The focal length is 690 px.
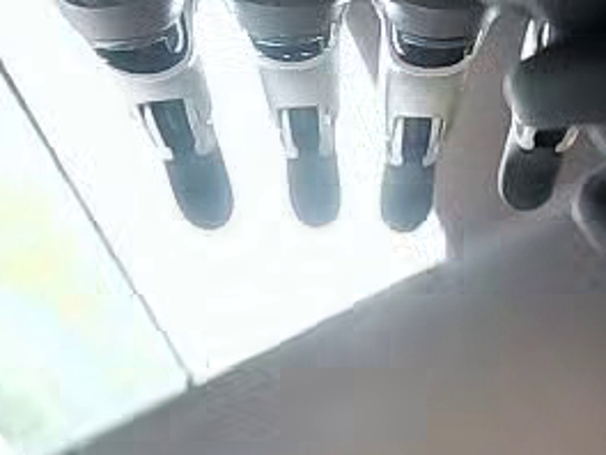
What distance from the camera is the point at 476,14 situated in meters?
0.12

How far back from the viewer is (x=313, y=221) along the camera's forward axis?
7.28 inches

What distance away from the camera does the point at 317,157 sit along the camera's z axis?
170mm

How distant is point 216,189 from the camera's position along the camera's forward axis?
16.6 centimetres

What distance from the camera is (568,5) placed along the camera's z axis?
61mm
